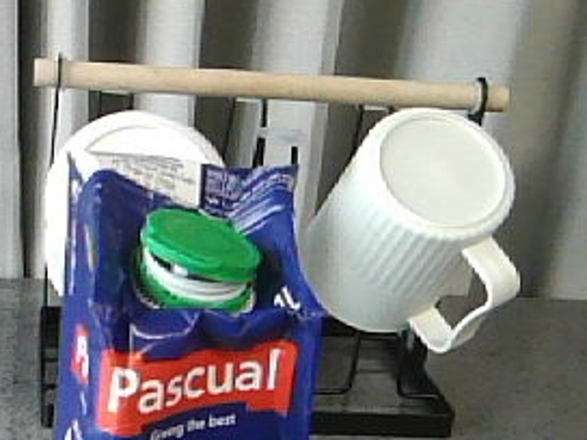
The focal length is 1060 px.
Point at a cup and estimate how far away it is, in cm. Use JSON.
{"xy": [419, 201], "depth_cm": 49.3}
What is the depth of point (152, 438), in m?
0.25
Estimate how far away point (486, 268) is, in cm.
49.5
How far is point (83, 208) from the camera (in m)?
0.27
